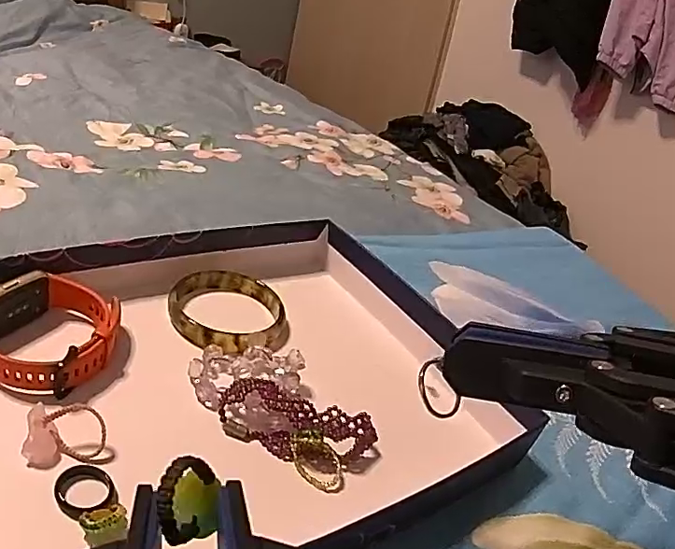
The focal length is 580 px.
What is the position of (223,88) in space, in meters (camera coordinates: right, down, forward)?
(-0.210, -0.376, 1.098)

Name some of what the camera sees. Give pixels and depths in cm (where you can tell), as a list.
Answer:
- horn-coloured bangle (225, 310)
- small green-yellow charm (104, 523): 16.8 cm
- thin metal ring (432, 385)
- orange watch (45, 345)
- pink ring (59, 431)

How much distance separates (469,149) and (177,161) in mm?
1164

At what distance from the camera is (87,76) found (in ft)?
3.33

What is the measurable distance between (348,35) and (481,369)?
7.877 feet

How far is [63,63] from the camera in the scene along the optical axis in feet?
3.45

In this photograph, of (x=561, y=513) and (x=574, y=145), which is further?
(x=574, y=145)

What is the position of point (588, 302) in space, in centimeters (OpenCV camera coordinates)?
(21.9, 1.7, 46.3)

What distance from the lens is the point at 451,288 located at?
0.41m

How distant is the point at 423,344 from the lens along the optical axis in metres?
0.32

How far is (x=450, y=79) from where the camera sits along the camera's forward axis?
1.99 metres

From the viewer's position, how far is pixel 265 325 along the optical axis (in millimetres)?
302

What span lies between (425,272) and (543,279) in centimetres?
13.1

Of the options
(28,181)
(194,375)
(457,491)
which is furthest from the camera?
(28,181)

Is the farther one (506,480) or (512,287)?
(512,287)

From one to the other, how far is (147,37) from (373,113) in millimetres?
1101

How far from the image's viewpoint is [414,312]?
321mm

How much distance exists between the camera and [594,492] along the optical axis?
0.876ft
